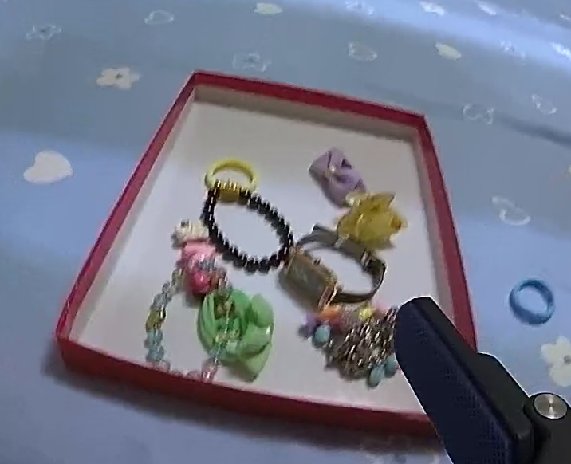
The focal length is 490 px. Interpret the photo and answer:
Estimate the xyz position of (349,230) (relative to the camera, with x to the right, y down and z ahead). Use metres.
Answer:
(0.046, 0.000, 0.349)

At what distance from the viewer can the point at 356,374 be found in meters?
0.281

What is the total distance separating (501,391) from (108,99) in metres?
0.434

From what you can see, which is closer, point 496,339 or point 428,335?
point 428,335

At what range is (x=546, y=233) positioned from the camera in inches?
15.89

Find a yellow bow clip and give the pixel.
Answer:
(372, 219)

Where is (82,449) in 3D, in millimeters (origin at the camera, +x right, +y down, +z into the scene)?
(-97, 115, 220)

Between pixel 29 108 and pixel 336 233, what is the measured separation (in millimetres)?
299

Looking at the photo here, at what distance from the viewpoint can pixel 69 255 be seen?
303 mm

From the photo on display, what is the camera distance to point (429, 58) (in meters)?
0.603

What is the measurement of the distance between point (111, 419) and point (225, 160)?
0.734 ft

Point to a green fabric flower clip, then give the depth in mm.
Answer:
(237, 331), 282 mm

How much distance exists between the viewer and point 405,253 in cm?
35.6

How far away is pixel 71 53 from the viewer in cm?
47.9

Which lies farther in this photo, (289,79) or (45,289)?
(289,79)

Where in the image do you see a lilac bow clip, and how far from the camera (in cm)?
(336, 171), 39.5 cm

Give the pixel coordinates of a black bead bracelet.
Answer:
(249, 227)

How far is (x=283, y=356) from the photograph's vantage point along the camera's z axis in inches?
11.11

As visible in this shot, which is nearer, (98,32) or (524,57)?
(98,32)

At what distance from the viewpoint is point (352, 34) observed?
61.1cm

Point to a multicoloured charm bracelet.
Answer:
(352, 339)

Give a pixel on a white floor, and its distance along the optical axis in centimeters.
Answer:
(291,146), 42.5 centimeters

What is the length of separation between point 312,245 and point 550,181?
29.3 centimetres
